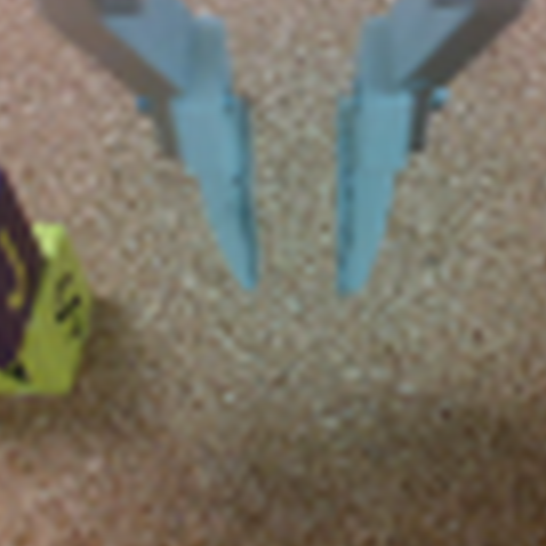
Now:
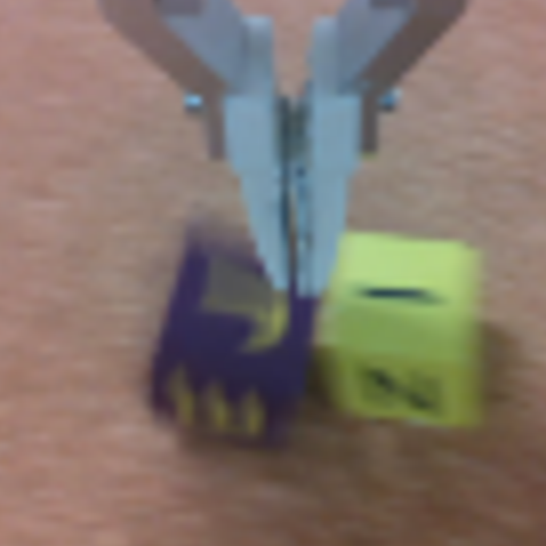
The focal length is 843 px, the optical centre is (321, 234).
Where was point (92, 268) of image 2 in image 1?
out of view
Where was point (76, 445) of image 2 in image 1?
out of view
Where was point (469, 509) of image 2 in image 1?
[67, 465]
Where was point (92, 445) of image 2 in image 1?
out of view
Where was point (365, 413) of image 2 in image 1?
out of view
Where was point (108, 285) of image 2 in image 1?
out of view
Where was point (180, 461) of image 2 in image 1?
out of view
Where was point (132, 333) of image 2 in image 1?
out of view
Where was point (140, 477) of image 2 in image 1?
out of view
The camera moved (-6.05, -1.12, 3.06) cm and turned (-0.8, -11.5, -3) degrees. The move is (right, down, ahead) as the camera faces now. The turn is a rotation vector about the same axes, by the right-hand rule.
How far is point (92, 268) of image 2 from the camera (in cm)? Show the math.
Same point in image 1: out of view, so can't triangulate
Depth ≈ 27.0 cm
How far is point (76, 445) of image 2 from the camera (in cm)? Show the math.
Same point in image 1: out of view, so can't triangulate
Depth ≈ 23.4 cm
